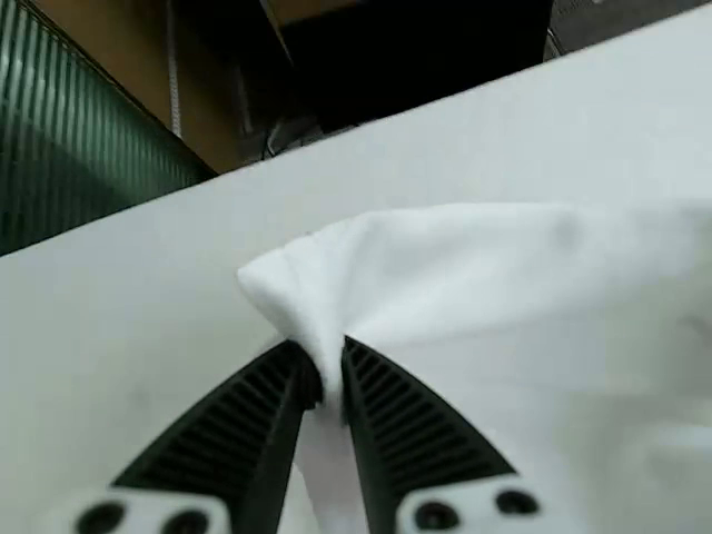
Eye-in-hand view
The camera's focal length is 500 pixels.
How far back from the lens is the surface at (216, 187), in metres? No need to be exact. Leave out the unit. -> 0.43
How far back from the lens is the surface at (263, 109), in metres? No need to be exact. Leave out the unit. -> 1.61
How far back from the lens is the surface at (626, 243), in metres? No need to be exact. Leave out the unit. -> 0.21
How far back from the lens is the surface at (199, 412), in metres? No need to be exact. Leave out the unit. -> 0.07
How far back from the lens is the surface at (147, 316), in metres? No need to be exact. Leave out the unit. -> 0.40
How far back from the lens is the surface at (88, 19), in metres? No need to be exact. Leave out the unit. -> 1.11
